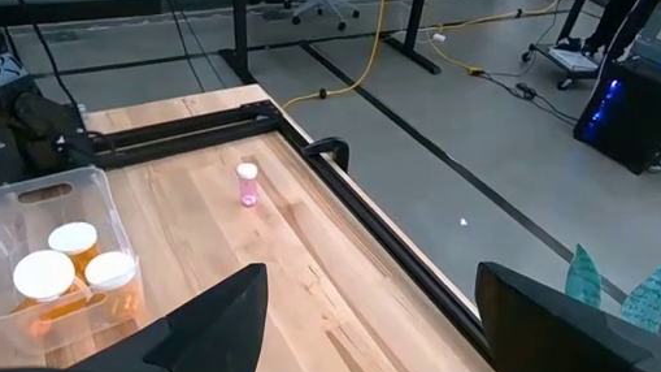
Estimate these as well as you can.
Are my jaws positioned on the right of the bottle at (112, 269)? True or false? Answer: True.
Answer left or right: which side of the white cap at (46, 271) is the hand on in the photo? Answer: Right.
